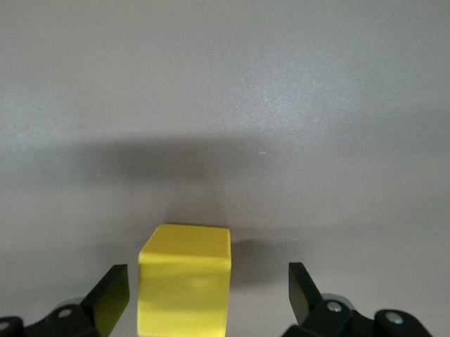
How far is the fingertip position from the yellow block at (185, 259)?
3.4 cm

